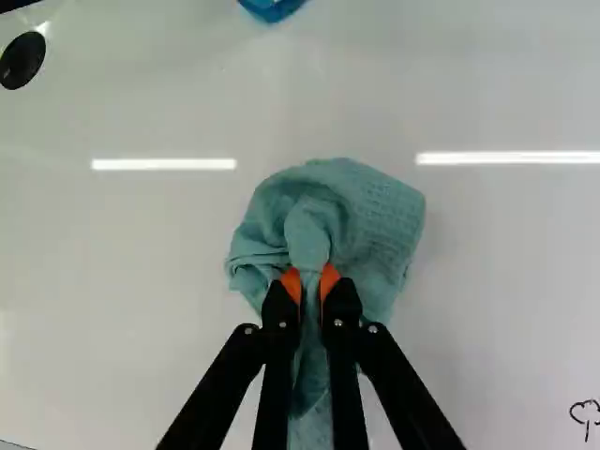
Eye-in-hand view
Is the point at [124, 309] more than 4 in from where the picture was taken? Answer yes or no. yes
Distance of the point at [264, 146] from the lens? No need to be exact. approx. 0.24 m
